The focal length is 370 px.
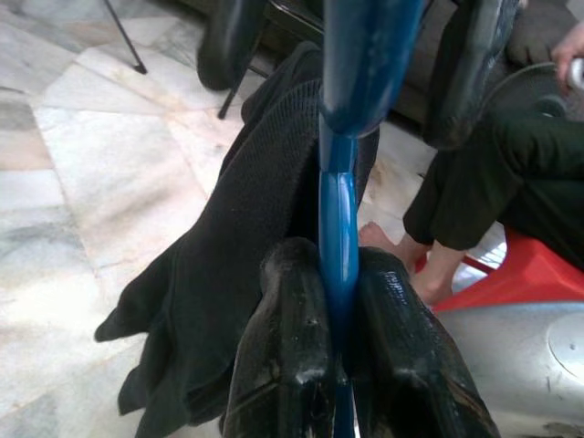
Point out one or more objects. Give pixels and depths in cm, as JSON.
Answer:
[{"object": "red stool", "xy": [528, 275], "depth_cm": 69.5}]

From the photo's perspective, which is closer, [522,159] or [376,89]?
[376,89]

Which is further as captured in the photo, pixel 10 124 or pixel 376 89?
pixel 10 124

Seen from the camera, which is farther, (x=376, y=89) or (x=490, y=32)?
(x=490, y=32)

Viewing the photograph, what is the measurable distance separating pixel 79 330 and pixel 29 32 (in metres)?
0.985

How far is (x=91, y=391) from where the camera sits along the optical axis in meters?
0.671

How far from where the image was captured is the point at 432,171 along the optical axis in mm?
818

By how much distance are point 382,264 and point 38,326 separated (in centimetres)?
82.5

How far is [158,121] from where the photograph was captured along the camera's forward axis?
43.36 inches

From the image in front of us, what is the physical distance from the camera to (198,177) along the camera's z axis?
1.034 meters

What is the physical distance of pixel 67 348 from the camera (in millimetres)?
695

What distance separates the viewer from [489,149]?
67.5 centimetres

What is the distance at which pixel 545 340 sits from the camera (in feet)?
0.847

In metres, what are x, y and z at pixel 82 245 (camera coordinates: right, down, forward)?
(-0.476, 0.058, 0.815)

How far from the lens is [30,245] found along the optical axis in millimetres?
777

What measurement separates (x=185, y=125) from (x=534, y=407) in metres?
1.100

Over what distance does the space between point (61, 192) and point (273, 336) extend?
981mm

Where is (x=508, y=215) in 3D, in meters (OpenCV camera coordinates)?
(0.420, -0.008, 0.729)
